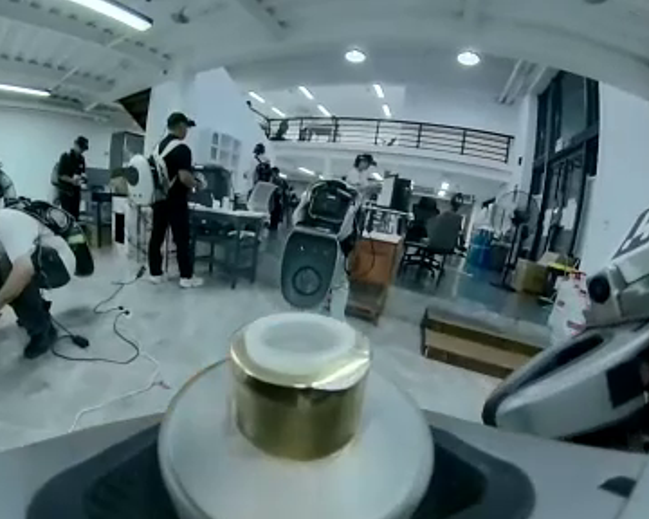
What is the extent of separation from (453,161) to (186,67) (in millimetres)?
7137

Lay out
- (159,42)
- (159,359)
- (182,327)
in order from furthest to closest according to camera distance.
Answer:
(159,42)
(182,327)
(159,359)

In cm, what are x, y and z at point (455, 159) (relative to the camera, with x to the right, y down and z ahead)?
(381.1, -290.9, 751.5)

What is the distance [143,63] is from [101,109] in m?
2.729

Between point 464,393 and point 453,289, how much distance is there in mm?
1789

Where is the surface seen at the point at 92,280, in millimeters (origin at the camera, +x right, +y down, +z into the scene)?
(-2378, 184, 2237)

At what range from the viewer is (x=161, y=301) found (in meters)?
2.095

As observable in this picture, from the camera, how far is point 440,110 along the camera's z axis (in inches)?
297.19

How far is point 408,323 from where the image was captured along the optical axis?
2631 mm

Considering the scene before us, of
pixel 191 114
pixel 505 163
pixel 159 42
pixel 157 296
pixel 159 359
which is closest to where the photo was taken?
pixel 159 359

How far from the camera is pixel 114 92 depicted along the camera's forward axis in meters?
3.741

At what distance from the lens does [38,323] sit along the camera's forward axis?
106.3 centimetres

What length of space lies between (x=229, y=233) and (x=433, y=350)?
2.683 meters

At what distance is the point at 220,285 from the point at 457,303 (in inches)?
95.67

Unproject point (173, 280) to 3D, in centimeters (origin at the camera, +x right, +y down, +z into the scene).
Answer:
(-163.6, 21.4, 270.0)

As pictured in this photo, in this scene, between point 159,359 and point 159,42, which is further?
point 159,42

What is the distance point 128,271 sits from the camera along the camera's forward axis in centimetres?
270.3

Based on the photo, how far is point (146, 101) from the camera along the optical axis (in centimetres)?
417.5

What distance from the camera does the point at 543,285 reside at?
11.721 feet

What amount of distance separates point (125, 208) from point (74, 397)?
3100 mm

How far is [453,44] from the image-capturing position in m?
2.206

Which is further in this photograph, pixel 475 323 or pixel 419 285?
pixel 419 285
